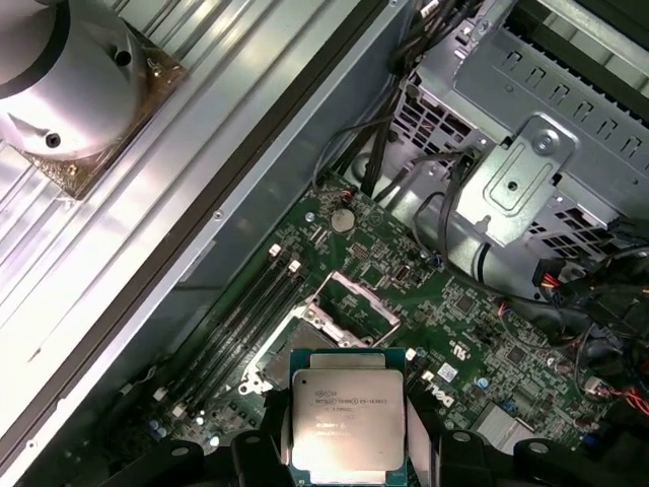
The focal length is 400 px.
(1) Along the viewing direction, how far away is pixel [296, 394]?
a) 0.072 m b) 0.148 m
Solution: b) 0.148 m
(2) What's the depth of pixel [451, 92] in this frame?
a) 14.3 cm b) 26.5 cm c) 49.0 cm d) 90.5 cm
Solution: b) 26.5 cm
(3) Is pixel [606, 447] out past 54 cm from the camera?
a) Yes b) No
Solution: b) No
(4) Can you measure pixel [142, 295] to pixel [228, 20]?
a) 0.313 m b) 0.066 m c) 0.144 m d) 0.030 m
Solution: a) 0.313 m
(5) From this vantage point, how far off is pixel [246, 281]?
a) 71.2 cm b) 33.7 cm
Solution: b) 33.7 cm
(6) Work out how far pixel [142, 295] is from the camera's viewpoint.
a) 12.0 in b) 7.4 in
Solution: b) 7.4 in
